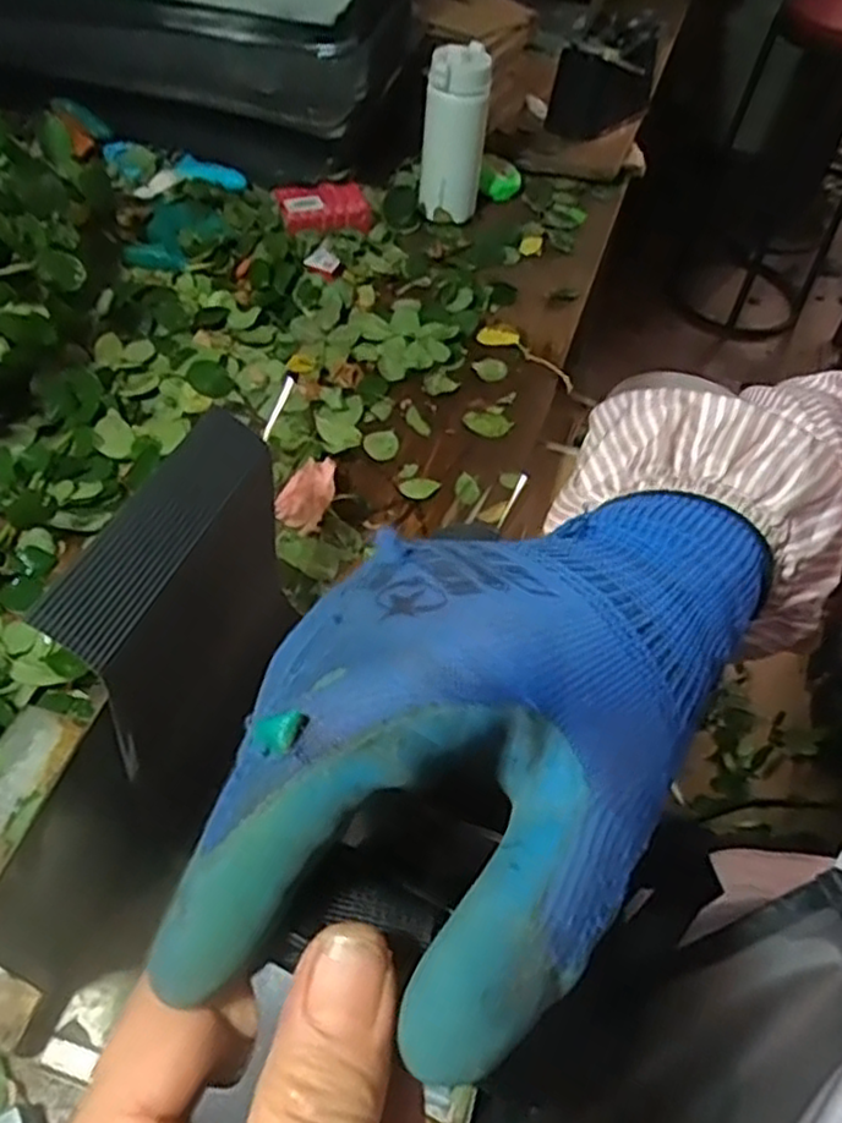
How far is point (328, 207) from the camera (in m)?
0.963
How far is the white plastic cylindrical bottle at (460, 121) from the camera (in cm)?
96.8
